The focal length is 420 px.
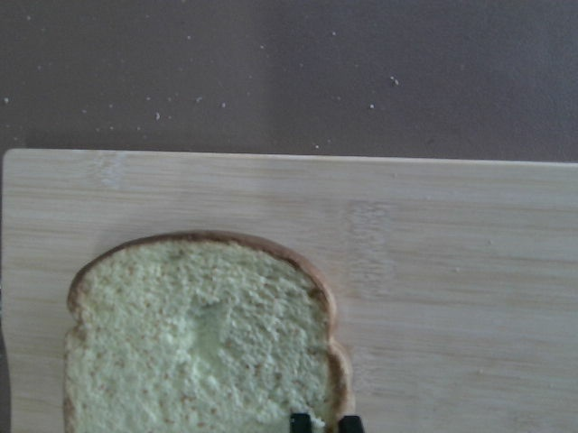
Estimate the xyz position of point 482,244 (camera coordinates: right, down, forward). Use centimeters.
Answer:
(7.3, 1.1, 15.9)

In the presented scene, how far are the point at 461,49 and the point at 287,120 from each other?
7.7 centimetres

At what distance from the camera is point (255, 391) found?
15.9 centimetres

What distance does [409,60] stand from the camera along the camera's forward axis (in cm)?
17.4

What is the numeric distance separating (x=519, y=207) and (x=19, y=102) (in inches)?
8.97

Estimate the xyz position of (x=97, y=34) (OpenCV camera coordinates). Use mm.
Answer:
(-90, -84, 194)

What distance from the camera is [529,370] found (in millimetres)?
159

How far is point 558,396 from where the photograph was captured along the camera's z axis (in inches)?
6.23

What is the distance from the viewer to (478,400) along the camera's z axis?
0.162 metres

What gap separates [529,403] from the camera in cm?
16.0

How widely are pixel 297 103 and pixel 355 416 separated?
12.7 centimetres

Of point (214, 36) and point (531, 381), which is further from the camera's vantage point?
point (214, 36)

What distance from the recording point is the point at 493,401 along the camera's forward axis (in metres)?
0.162

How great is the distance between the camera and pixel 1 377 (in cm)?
19.8

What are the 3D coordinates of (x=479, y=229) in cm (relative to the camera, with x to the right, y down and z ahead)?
(7.2, 0.6, 15.9)

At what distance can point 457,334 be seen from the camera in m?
0.162

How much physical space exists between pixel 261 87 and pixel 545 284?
0.139 metres

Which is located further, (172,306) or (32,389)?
(32,389)

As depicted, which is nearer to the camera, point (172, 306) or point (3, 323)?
point (172, 306)

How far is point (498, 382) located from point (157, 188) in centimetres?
15.8

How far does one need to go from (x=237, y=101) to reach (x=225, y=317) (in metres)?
0.094
